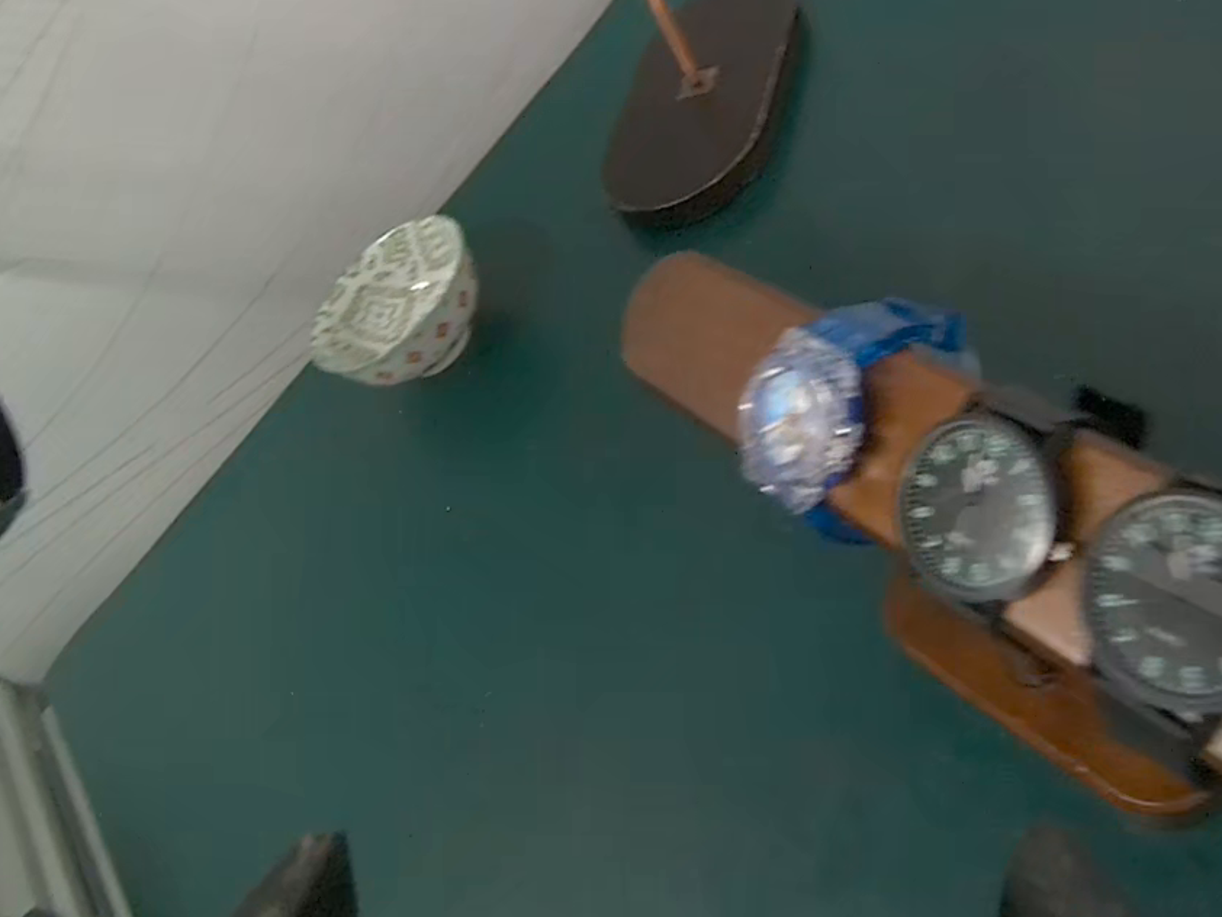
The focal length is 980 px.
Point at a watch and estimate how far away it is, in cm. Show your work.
Pixel: (798, 406)
Edges: (781, 504), (907, 300)
Size in the image = sqrt((907 - 781)^2 + (504 - 300)^2) = 240 px
Physical size: about 6.8 cm
Distance = focal length * physical size / size in the image = 980 * 6.8 / 240 = 27.8 cm
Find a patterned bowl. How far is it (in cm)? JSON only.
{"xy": [402, 298], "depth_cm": 64.2}
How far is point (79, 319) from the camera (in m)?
0.658
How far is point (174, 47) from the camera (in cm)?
65.8
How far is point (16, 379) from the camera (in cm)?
64.2
